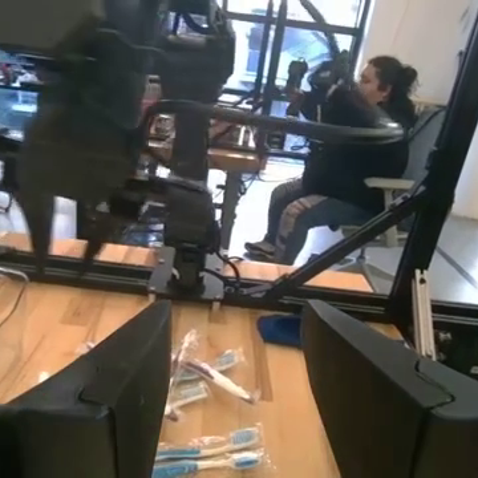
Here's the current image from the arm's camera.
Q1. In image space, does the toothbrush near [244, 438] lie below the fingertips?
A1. Yes.

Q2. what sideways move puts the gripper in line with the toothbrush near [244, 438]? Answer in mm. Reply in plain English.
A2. Roughly 33 millimetres to the right.

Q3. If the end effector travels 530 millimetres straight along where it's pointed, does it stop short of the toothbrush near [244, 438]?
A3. no

